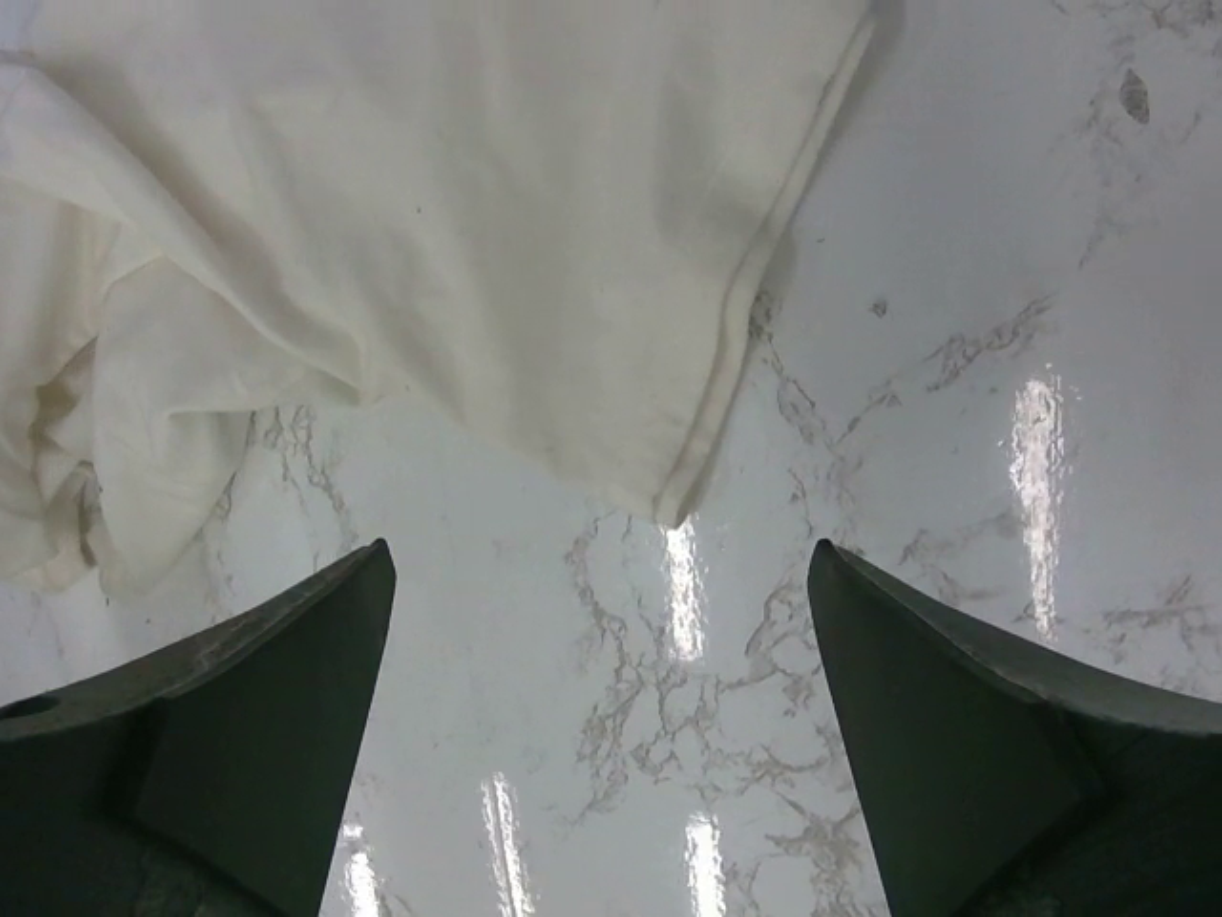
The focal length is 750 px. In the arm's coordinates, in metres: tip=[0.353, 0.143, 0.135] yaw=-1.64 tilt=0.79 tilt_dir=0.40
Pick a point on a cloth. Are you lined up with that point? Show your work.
Cloth: pixel (506, 211)
Spot straight below the gripper: (745, 461)
Error right in the image ≈ -0.089 m
Error up in the image ≈ 0.088 m
Image right, in the arm's axes = (cos(yaw), sin(yaw)) = (cos(-1.64), sin(-1.64)) = (-0.069, -0.998)
Image up, in the arm's axes = (-sin(yaw), cos(yaw)) = (0.998, -0.069)
Move = error right × image right + error up × image up = -0.089 × (-0.069, -0.998) + 0.088 × (0.998, -0.069) = (0.094, 0.083) m
Goal = tip + move = (0.353, 0.143) + (0.094, 0.083) = (0.447, 0.226) m
Length of the move = √(0.094² + 0.083²) = 0.125 m
Lined up (within 0.02 m)? 0.125 ≥ 0.02, so no
